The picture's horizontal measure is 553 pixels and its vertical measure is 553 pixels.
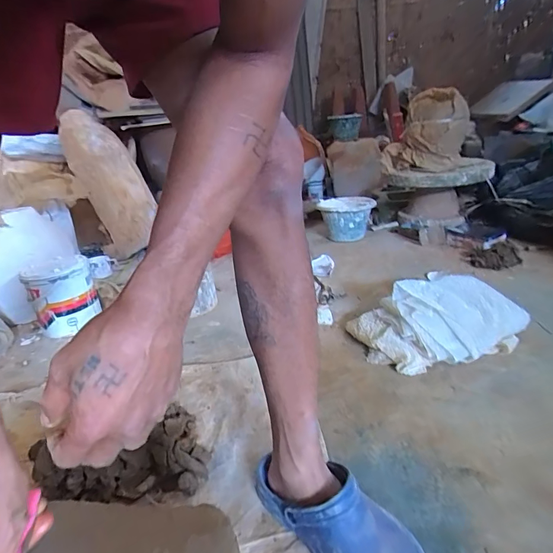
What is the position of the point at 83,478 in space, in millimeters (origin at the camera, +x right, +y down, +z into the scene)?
(-287, 300, 553)

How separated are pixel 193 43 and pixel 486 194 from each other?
5.175 ft

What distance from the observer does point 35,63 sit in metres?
0.424

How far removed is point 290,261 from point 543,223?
1296mm

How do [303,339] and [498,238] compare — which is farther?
[498,238]

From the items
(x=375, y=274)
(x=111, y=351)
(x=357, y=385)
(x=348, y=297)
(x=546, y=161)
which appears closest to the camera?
(x=111, y=351)

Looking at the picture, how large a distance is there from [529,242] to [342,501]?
50.34 inches

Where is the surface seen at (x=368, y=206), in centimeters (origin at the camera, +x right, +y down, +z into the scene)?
(38.0, -28.9, 153.0)

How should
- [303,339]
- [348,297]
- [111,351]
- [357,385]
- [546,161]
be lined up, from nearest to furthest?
[111,351], [303,339], [357,385], [348,297], [546,161]

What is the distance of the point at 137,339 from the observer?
0.855 feet

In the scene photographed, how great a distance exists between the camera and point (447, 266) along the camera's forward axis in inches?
49.45

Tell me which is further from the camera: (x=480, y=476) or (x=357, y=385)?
(x=357, y=385)

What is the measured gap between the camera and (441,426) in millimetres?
655

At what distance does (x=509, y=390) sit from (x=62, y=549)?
74.3 centimetres

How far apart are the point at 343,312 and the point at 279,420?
2.042 feet

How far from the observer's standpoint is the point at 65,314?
1.042 m

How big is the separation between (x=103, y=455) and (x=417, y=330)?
709mm

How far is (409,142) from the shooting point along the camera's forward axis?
157.0 cm

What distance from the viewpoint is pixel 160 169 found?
6.325 feet

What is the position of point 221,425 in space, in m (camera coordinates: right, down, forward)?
(-0.105, 0.280, 0.701)

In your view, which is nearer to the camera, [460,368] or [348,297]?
[460,368]

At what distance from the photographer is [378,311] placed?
0.943 meters

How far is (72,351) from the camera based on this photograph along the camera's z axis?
26.1 centimetres
